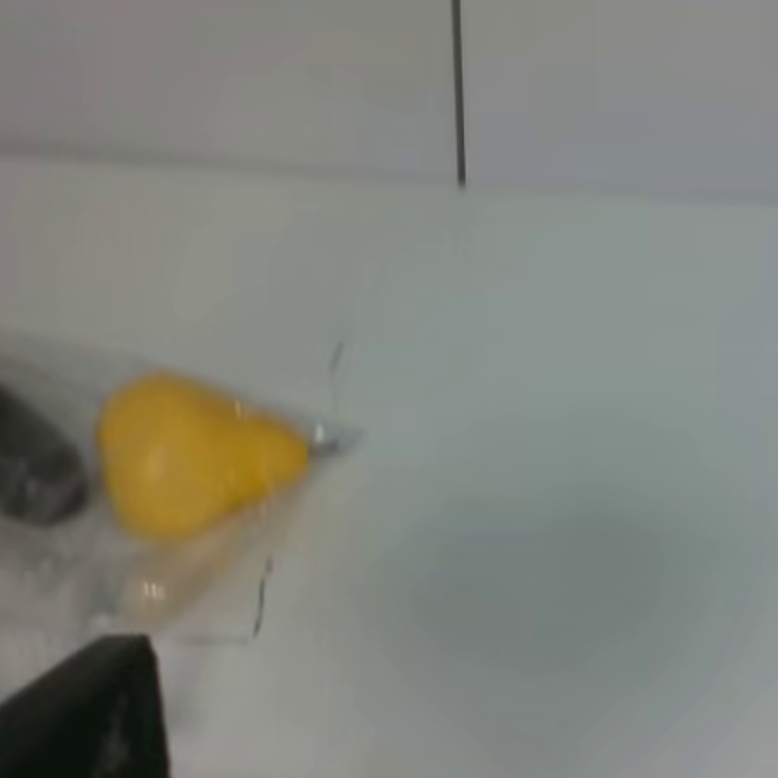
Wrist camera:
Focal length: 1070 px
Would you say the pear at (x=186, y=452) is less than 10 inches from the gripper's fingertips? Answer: No
